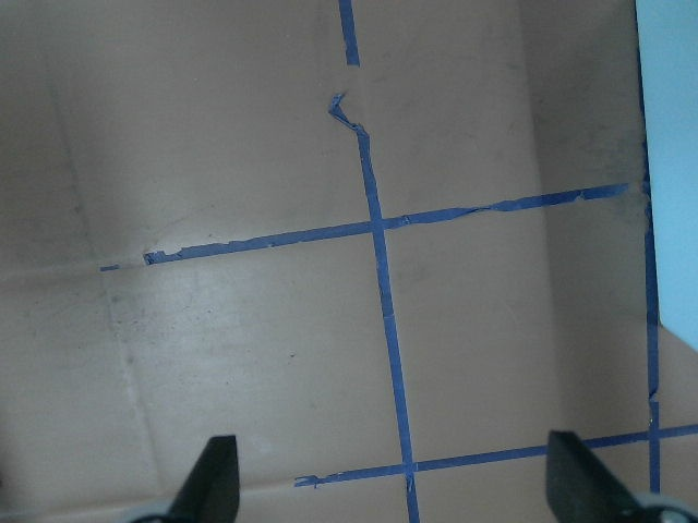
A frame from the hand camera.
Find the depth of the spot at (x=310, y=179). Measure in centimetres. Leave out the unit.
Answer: 43.8
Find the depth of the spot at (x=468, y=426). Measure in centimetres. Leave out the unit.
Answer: 48.4
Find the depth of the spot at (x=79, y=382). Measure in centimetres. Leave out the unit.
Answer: 47.7
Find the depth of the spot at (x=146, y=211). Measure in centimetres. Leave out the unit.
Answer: 44.4
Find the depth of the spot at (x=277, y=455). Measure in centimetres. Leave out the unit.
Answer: 49.1
